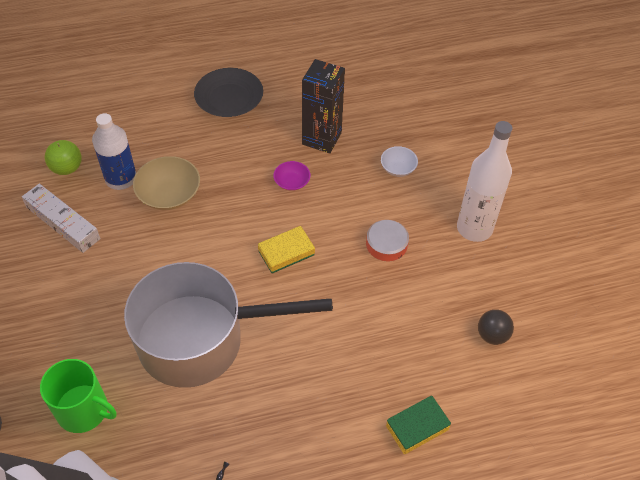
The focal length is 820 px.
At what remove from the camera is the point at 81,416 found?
137.8cm

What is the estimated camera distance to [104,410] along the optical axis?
1.436m

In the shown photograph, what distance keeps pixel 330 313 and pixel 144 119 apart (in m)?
0.656

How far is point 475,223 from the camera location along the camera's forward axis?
1.626 m

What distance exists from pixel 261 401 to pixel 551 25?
1.235m

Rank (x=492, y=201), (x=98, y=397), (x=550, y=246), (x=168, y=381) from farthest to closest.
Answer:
1. (x=550, y=246)
2. (x=492, y=201)
3. (x=168, y=381)
4. (x=98, y=397)

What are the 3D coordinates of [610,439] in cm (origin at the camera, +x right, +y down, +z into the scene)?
(51.1, 35.1, 143.4)

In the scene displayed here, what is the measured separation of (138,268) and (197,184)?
0.220m

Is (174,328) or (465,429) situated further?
(174,328)

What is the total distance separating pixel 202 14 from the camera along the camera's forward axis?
206.8cm

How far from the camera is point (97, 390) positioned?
4.539 ft

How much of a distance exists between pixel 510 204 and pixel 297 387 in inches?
24.20

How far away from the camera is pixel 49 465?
111.6 cm

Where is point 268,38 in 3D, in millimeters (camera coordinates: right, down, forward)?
(-127, -499, 2019)

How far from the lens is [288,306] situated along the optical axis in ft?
4.684

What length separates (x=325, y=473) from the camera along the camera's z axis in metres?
1.392

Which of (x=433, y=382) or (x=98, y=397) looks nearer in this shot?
(x=98, y=397)
